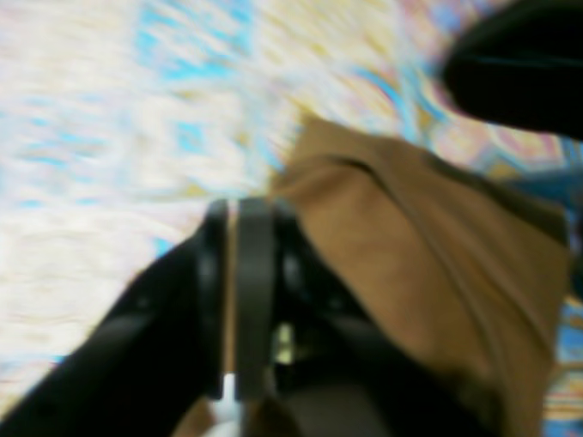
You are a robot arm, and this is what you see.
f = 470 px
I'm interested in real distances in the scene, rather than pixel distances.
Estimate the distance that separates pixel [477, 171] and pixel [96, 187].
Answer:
23.2 centimeters
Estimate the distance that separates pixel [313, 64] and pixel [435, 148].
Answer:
9.6 centimeters
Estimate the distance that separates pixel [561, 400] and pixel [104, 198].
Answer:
27.5 centimeters
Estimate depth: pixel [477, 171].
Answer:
27.7 centimeters
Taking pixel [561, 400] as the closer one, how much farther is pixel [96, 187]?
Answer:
7.0 centimeters
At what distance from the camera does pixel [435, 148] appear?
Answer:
28.4 centimeters
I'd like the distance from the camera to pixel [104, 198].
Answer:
29.2 centimeters
